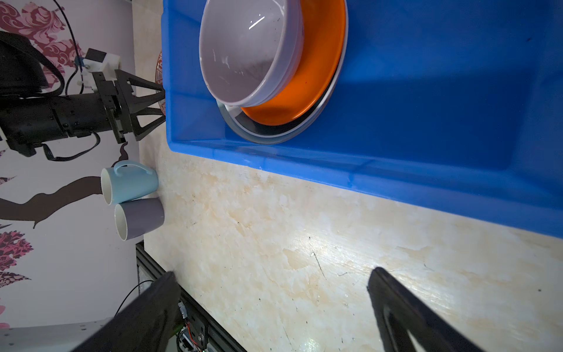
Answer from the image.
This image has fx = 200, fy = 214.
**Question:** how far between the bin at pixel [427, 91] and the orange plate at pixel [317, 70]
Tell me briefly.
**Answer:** 99 mm

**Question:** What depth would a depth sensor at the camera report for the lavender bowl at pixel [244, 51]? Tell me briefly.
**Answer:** Approximately 223 mm.

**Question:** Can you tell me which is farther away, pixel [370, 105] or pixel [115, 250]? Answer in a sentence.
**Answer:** That would be pixel [115, 250].

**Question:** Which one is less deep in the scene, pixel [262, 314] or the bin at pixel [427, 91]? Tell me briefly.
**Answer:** The bin at pixel [427, 91].

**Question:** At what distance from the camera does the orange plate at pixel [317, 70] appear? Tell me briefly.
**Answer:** Roughly 193 mm from the viewpoint.

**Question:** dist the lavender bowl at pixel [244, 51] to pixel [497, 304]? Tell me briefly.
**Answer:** Estimated: 323 mm.

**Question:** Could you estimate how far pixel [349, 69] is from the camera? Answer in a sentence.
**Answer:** It's about 214 mm away.

